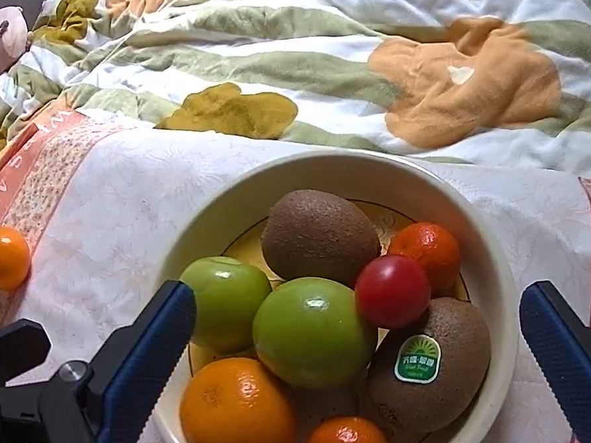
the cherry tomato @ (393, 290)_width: 1.2 inches.
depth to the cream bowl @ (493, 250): 7.1 inches.
